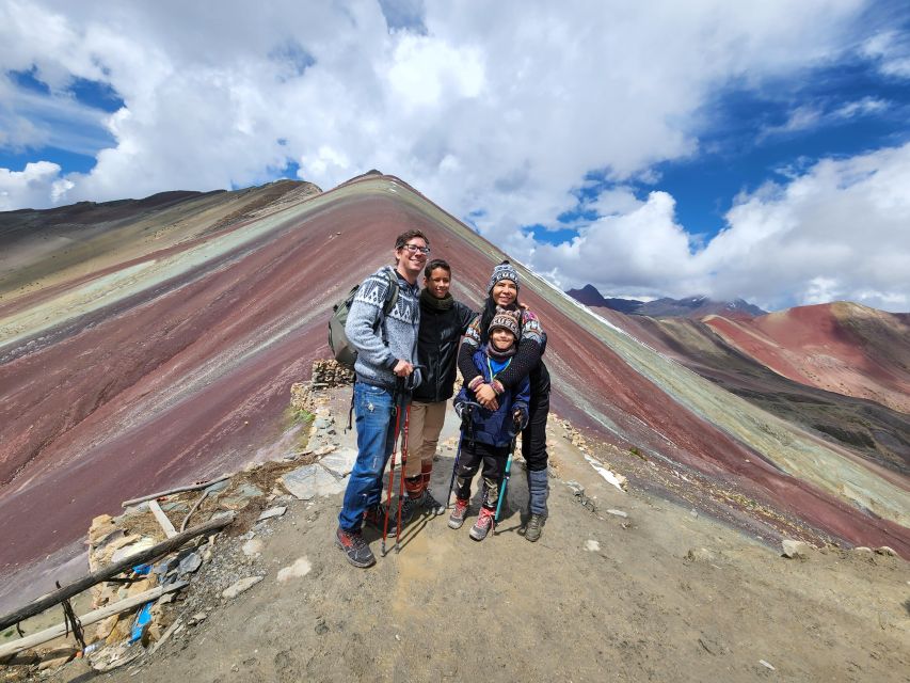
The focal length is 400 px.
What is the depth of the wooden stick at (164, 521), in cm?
386.5
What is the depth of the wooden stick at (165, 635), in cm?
271.5
